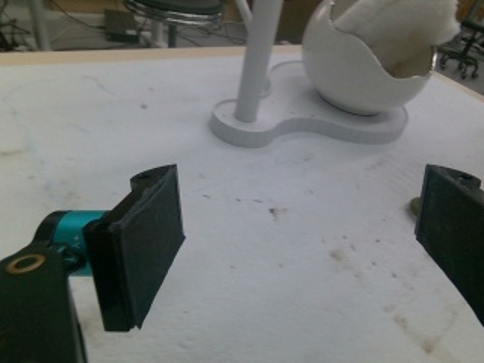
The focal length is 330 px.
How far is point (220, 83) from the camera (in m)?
0.359
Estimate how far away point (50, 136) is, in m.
0.231
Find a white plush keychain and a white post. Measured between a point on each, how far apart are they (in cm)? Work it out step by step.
White plush keychain: pixel (398, 26), depth ≈ 28.8 cm
White post: pixel (251, 71), depth ≈ 26.0 cm
Gap across the image ≈ 13.7 cm
Depth gap = 28.8 - 26.0 = 2.8 cm
Total distance = √(gap across the image² + depth gap²) = √(13.7² + 2.8²) = 14.0 cm
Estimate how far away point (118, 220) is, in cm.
7.0
